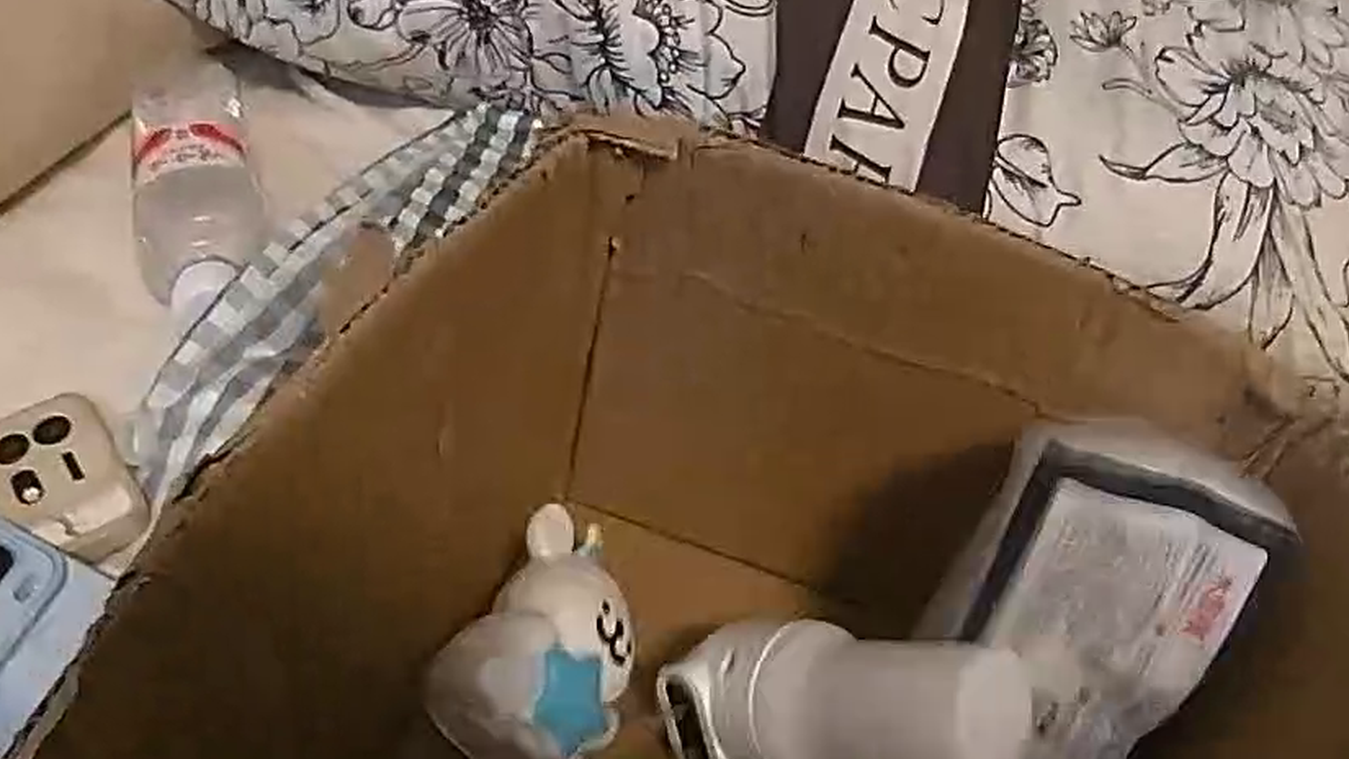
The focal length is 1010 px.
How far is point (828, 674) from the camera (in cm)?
24.2
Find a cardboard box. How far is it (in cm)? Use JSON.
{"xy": [770, 368], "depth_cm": 28.4}
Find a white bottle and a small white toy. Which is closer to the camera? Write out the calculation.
White bottle: pixel (198, 213), depth ~ 40.2 cm
Small white toy: pixel (525, 686), depth ~ 24.9 cm
Comparison: 24.9 < 40.2
Closer: small white toy
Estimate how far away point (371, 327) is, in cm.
18.2
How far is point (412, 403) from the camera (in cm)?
20.6
